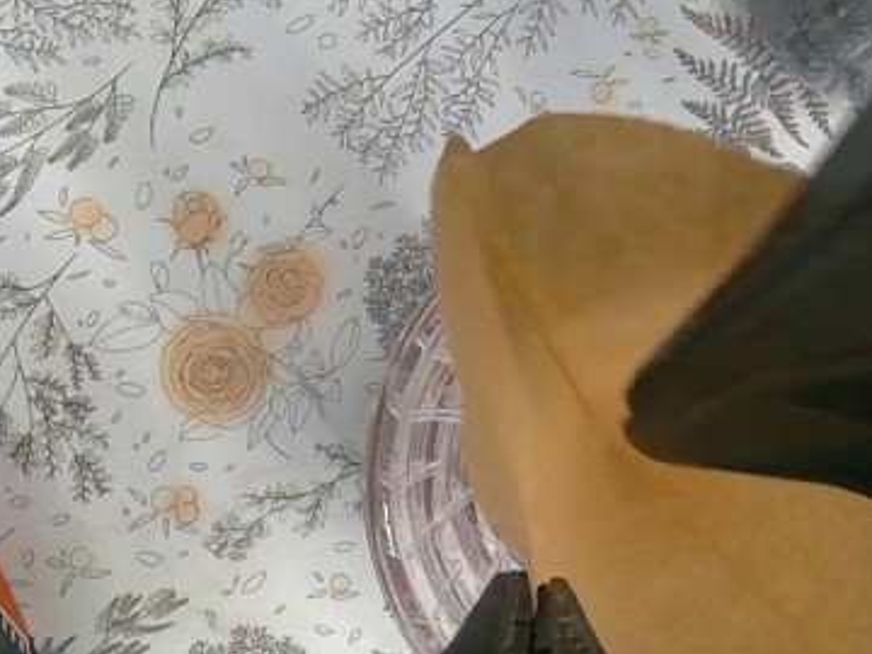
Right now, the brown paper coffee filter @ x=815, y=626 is 0.048 m from the gripper tips.
